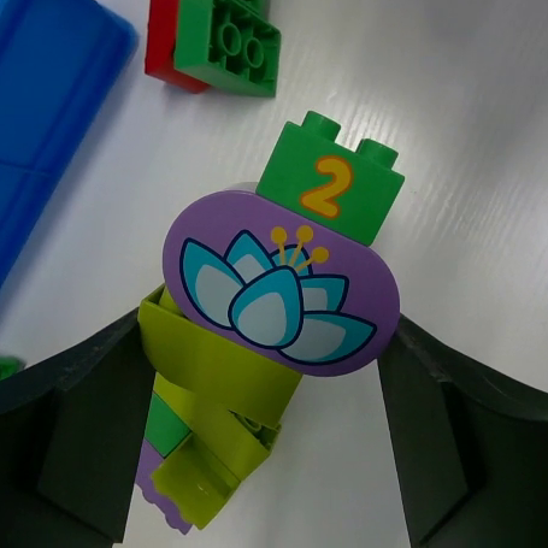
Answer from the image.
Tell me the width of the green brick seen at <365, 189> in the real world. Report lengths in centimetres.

1.8 centimeters

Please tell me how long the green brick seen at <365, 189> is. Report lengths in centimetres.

3.1 centimeters

